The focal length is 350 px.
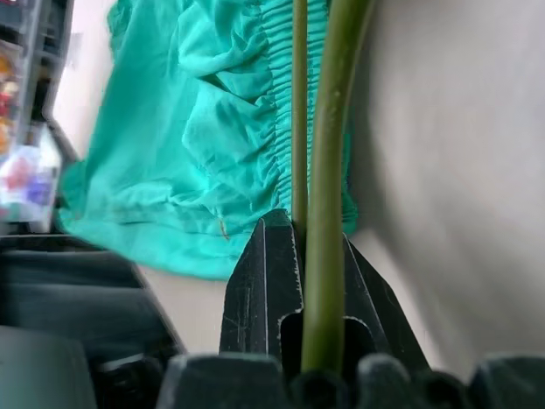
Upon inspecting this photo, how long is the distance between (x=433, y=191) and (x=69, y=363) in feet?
1.01

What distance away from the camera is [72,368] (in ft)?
0.91

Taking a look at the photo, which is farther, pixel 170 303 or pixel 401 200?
pixel 170 303

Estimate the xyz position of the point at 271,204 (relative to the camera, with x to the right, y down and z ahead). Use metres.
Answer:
(0.000, 0.000, 0.129)

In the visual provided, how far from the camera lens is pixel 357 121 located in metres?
0.13

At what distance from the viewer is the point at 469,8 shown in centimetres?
10.7

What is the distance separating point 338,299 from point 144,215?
0.21 metres

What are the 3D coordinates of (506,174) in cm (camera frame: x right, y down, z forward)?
(6.8, -0.9, 10.1)

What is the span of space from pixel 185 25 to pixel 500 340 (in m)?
0.17

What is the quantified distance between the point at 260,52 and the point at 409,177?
0.07 meters

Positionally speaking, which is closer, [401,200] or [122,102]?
[401,200]

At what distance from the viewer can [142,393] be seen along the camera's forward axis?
0.31m

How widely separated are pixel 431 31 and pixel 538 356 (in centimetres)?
10.5

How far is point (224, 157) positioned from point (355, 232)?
59mm

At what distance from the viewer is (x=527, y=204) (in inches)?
3.81

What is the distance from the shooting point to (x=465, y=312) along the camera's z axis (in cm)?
10.5

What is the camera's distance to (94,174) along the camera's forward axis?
12.19 inches

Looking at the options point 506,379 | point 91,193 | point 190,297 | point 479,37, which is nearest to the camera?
point 506,379

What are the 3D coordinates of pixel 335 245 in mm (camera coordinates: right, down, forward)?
(11, 7, 62)

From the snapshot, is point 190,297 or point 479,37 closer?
point 479,37

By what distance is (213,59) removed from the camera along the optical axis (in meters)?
0.13

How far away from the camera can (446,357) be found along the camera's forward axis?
0.11 meters

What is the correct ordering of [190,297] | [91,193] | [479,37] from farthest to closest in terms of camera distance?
[91,193] → [190,297] → [479,37]
